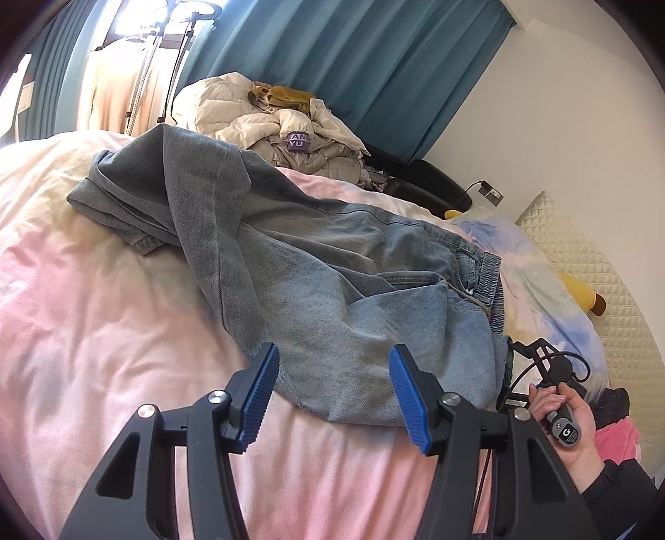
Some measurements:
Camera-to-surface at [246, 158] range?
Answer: 31.4 cm
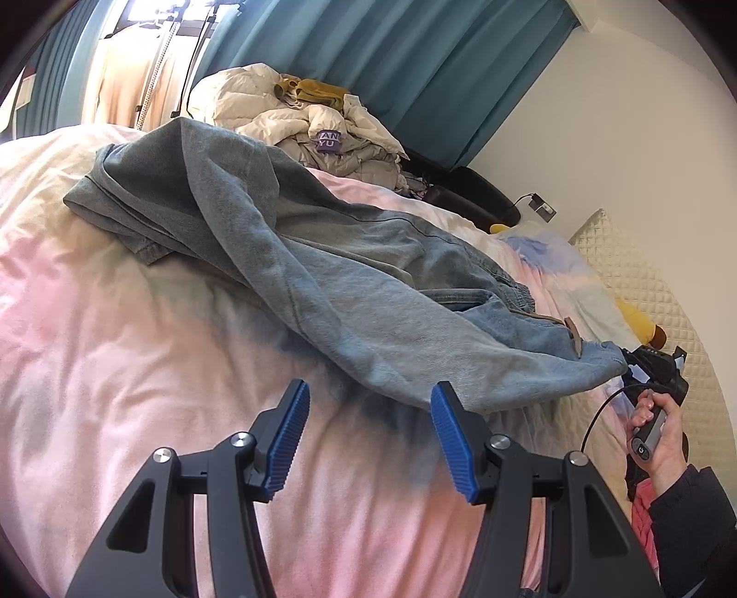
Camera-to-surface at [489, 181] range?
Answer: 158.1 cm
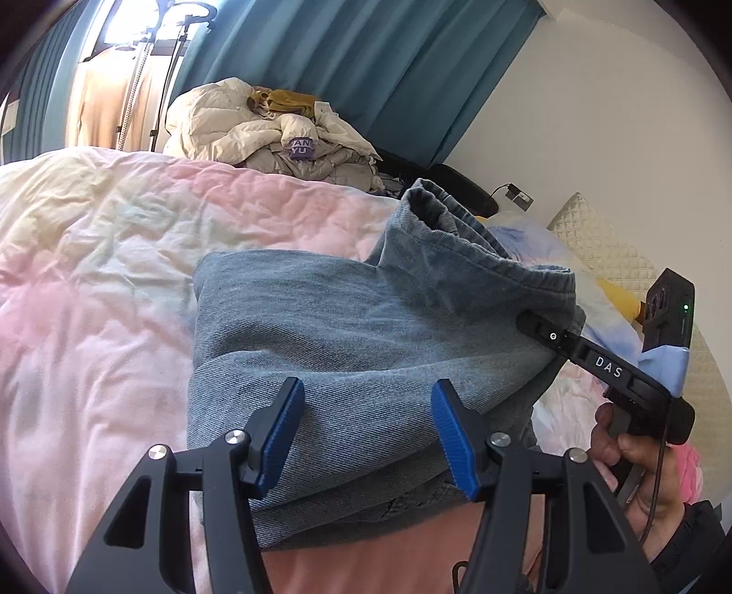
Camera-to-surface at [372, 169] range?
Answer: 114.3 cm
